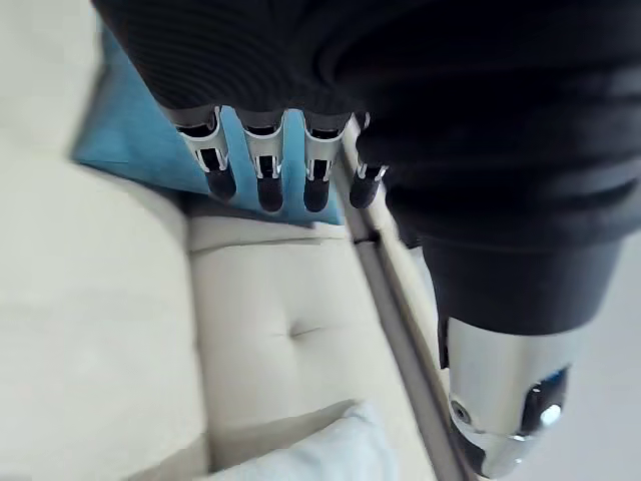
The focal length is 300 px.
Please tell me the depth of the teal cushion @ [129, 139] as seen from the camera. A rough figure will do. The teal cushion @ [129, 139] sits about 45 cm away.
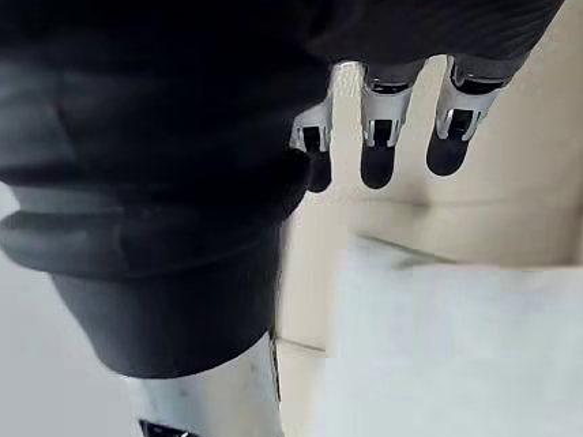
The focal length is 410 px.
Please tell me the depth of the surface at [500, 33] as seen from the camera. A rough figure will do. The surface at [500, 33] sits about 7 cm away.
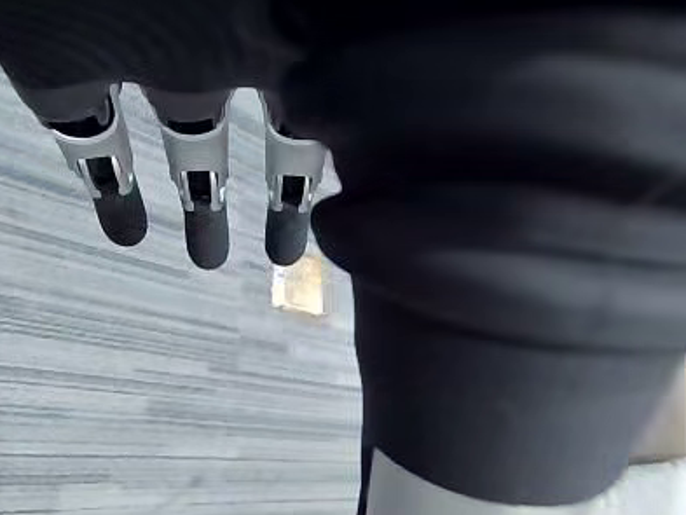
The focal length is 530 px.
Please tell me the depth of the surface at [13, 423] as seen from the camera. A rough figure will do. The surface at [13, 423] sits about 55 cm away.
